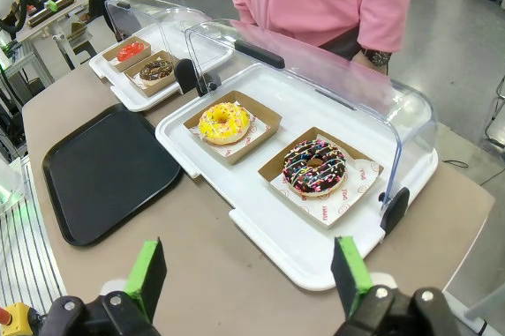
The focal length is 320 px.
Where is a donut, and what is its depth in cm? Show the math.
Position in the image: (315, 164)
Edges: (283, 168), (345, 168)
Apparent size = 345 - 283 = 62 px
Real size ~ 9.0 cm
Depth = focal length * real size / apparent size = 320 * 9.0 / 62 = 46.5 cm
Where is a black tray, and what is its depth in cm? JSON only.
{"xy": [110, 166], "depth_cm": 61.1}
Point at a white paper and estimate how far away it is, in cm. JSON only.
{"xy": [328, 206], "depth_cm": 43.2}
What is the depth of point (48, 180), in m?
0.619
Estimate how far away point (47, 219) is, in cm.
54.7
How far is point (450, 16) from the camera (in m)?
2.216
